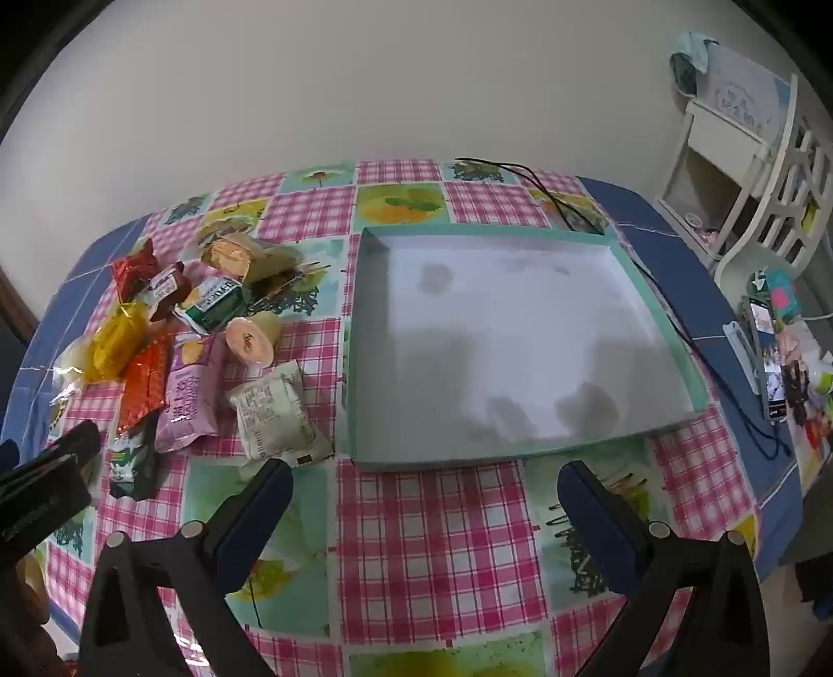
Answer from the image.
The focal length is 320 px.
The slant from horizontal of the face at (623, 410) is 5°.
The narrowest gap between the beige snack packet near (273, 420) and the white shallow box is 1.2 cm.
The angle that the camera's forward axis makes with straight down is 43°.
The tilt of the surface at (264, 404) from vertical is 87°.
